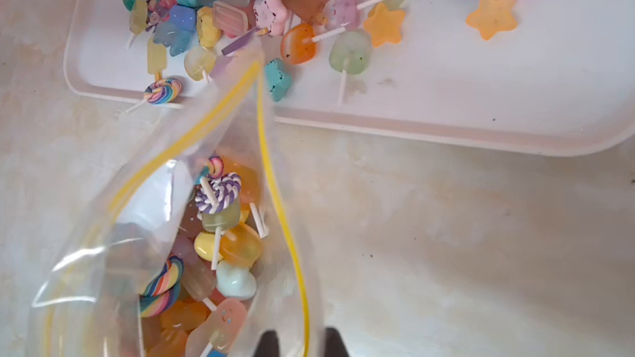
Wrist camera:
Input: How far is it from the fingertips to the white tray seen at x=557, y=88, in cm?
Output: 15.2 cm
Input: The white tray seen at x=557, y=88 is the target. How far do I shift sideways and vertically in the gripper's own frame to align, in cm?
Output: 11.4 cm right and 3.1 cm up
